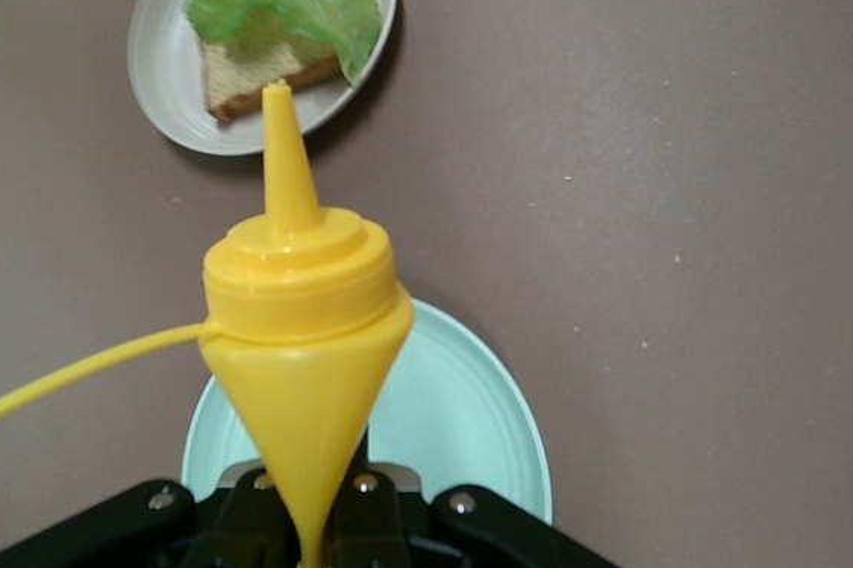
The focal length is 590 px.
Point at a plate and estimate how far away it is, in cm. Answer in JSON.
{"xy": [164, 53], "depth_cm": 42.8}
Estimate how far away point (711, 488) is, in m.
0.266
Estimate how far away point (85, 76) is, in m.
0.468
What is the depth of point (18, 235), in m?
0.450
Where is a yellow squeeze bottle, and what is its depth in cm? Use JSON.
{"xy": [309, 308], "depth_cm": 10.5}
